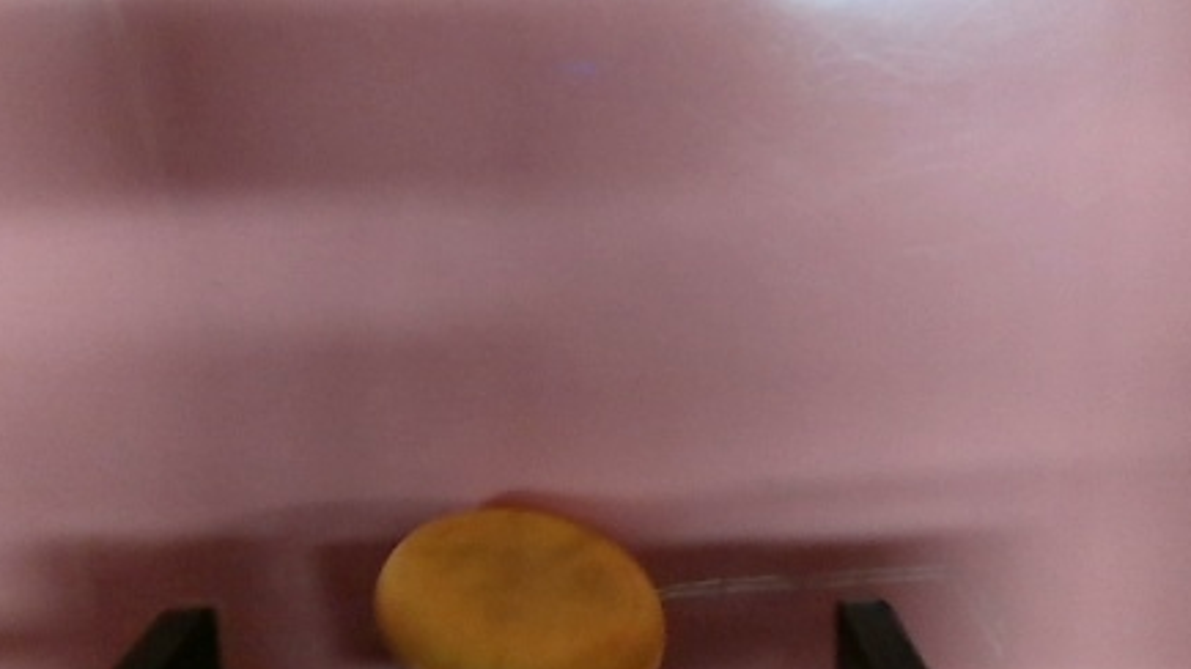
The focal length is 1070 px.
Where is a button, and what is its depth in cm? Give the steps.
Pixel: (522, 618)
Opposite edges: (383, 570), (659, 662)
Apparent size = √((659 − 383)² + (662 − 570)²) = 291 px
Actual size ≈ 4.2 cm
Depth = focal length × actual size ÷ apparent size = 1070 × 4.2 ÷ 291 = 15.4 cm
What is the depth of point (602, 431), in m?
0.159
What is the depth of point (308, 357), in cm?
15.8
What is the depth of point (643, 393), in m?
0.158
